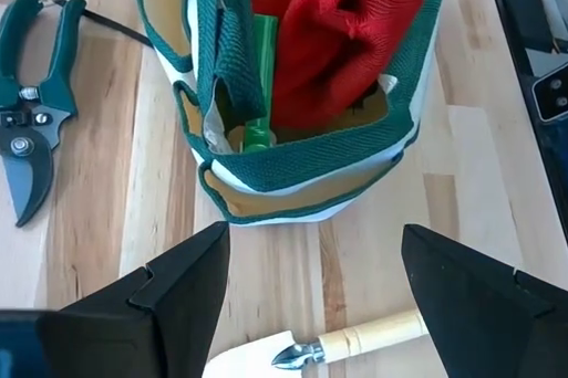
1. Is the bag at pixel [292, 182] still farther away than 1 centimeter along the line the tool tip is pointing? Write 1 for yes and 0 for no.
1
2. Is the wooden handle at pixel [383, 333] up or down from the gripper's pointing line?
down
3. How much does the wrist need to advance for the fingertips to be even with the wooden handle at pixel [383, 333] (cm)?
9.2
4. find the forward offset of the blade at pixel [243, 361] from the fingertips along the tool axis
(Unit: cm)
7.3
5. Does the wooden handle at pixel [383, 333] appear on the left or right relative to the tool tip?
right
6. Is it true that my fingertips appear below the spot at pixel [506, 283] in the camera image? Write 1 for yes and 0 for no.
0
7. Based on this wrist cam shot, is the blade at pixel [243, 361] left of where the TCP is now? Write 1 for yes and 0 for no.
1
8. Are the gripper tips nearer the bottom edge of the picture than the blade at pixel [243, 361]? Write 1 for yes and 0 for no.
0
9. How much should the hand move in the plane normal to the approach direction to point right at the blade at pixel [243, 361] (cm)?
3.6 to the left; 12.5 down
